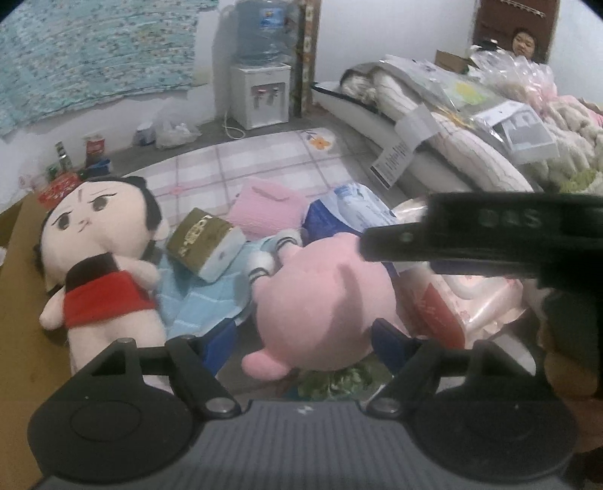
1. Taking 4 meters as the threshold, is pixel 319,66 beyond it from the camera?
Nope
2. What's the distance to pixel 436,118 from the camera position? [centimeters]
32.6 centimeters
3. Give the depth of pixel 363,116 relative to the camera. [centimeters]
46.2 centimeters
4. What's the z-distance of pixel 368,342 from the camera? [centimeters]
17.0 centimeters
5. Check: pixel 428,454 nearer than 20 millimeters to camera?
Nope
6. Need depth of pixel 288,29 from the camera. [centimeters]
115.3 centimeters
